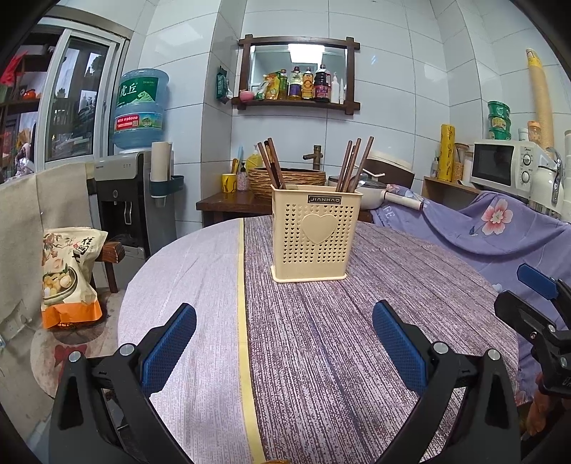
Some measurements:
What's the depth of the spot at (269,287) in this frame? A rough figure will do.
About 35 centimeters
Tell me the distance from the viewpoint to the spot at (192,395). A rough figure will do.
About 15 centimeters
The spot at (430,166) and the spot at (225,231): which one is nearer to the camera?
The spot at (225,231)
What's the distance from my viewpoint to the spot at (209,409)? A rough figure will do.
About 14 centimeters
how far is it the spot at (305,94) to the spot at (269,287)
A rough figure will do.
About 116 centimeters
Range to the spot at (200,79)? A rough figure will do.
About 78 centimeters
